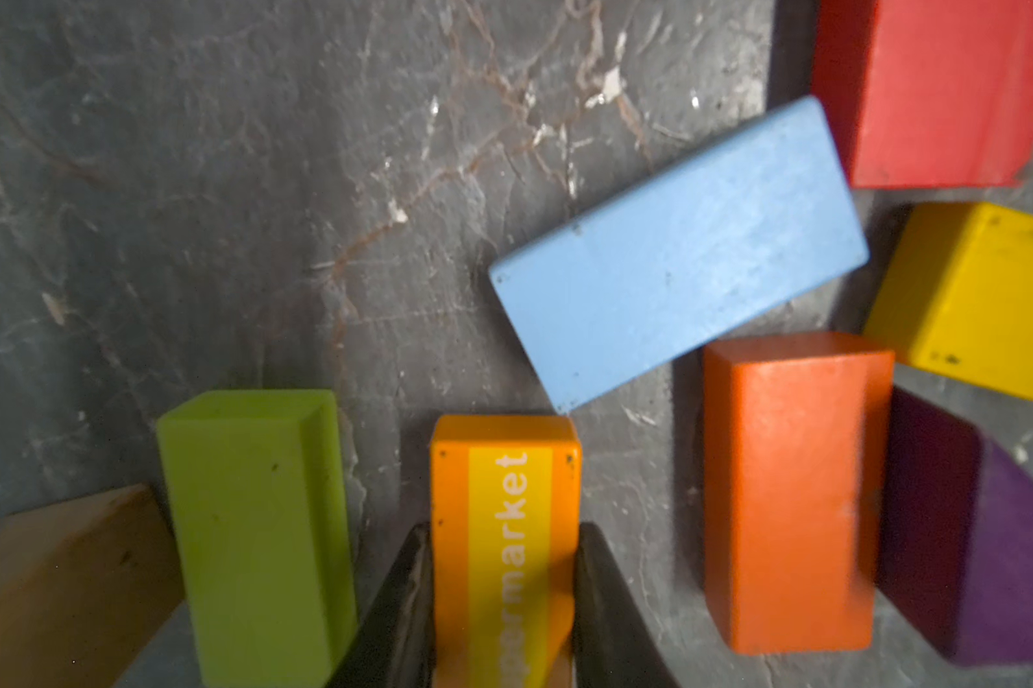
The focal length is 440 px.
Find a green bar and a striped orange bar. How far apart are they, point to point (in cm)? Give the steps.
Green bar: pixel (246, 444), depth ≈ 8.5 cm
Striped orange bar: pixel (506, 479), depth ≈ 8.2 cm
Offset in the image plane ≈ 5.1 cm
Depth offset = 8.5 − 8.2 = 0.3 cm
Straight-line distance = √(offset in the image plane² + depth offset²) = √(5.1² + 0.3²) = 5.1 cm
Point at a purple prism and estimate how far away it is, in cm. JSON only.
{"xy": [995, 574], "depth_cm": 7.1}
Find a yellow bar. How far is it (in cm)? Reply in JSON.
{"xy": [999, 301], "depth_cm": 7.5}
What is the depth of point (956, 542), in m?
0.07
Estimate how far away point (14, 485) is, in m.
0.10
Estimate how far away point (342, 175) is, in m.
0.09
